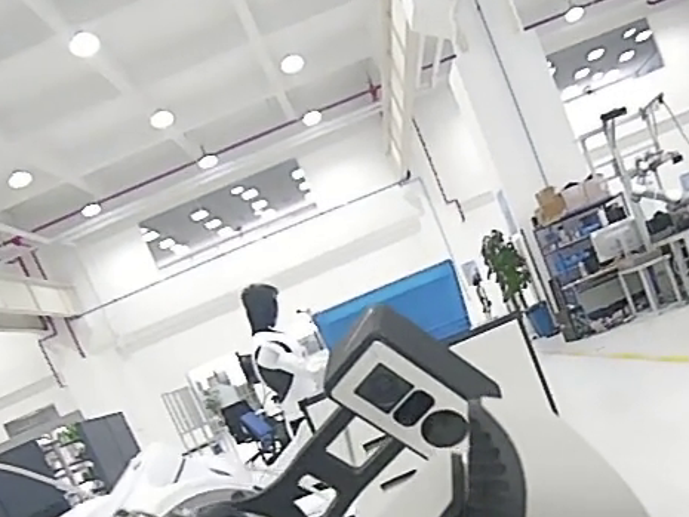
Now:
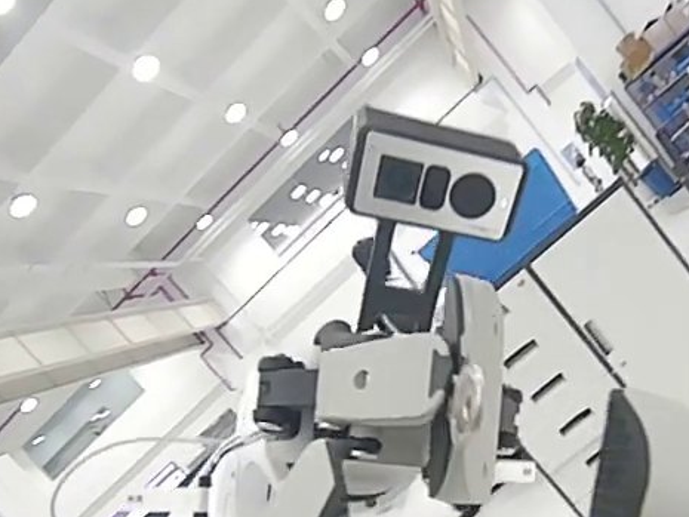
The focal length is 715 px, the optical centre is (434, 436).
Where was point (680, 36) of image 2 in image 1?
[592, 204]
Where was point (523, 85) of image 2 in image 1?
[445, 195]
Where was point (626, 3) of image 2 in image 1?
[554, 160]
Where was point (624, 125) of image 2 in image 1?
[524, 262]
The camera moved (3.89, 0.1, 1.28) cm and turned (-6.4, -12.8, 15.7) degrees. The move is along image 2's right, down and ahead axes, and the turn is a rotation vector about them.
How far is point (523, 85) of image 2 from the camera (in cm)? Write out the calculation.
Match in image 1: (445, 195)
Lens distortion: small
Without the rotation = (445, 195) rotated by (6.4, 12.8, -15.7) degrees = (528, 81)
Disparity in x = 528 - 523 = 5 px, too small to triangulate
Depth ≈ 661.4 cm
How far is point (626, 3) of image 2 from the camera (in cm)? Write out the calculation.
Match in image 1: (554, 160)
Lens distortion: small
Without the rotation = (554, 160) rotated by (6.4, 12.8, -15.7) degrees = (635, -2)
Disparity in x = 635 - 626 = 9 px, too small to triangulate
Depth ≈ 597.4 cm
